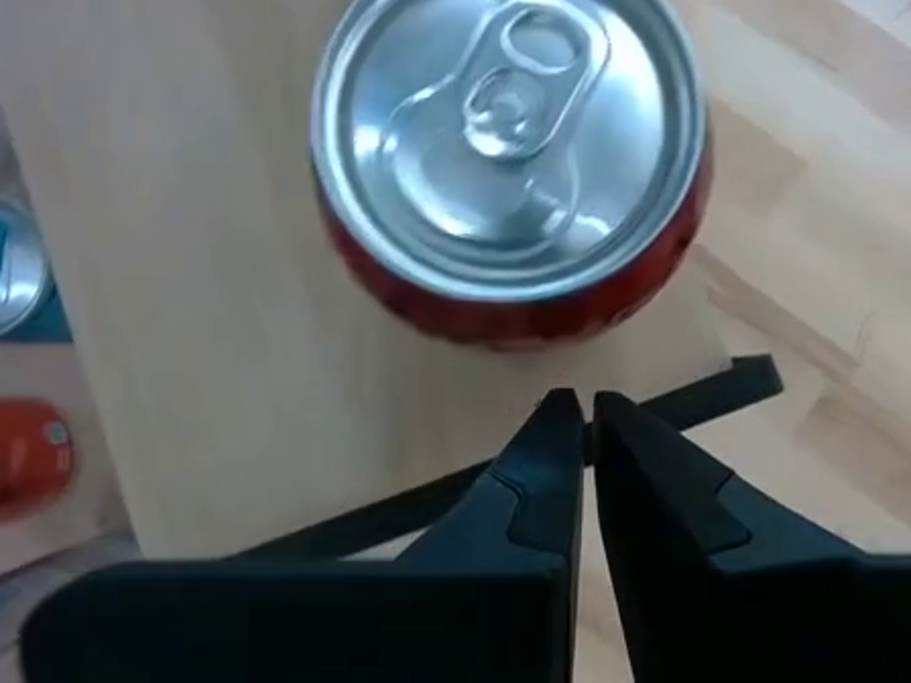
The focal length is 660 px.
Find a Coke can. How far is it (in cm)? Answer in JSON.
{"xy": [511, 153], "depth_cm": 10.1}
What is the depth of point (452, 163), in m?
0.103
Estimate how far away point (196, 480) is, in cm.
20.8
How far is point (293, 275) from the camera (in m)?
0.214
